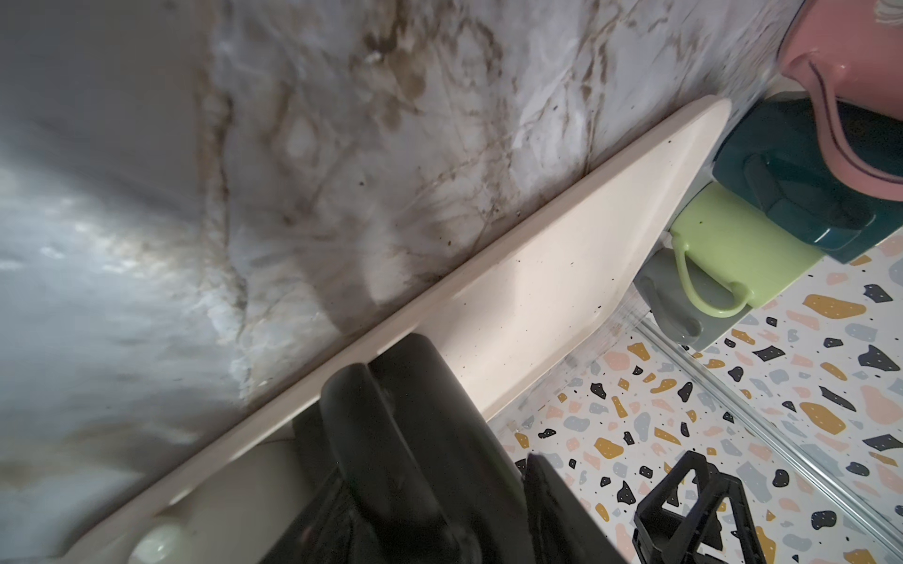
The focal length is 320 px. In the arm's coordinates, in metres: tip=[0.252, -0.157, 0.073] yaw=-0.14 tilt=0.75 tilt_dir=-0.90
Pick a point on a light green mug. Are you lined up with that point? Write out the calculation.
Light green mug: pixel (744, 251)
Where the gripper would land if lowered vertically: (349, 315)
Error right in the image ≈ 0.322 m
Error up in the image ≈ -0.099 m (measured in the arm's xy plane; from this camera angle, the point appears above the landing spot)
Image right, in the arm's axes = (cos(yaw), sin(yaw)) = (cos(-0.14), sin(-0.14)) = (0.990, -0.140)
Image up, in the arm's axes = (-sin(yaw), cos(yaw)) = (0.140, 0.990)
Move = error right · image right + error up · image up = 0.322 · (0.990, -0.140) + (-0.099) · (0.140, 0.990) = (0.305, -0.143) m
Goal = tip + move = (0.252, -0.157) + (0.305, -0.143) = (0.557, -0.300) m
Length of the move = √(0.305² + (-0.143)²) = 0.337 m
Lined up (within 0.02 m)? 0.337 ≥ 0.02, so no
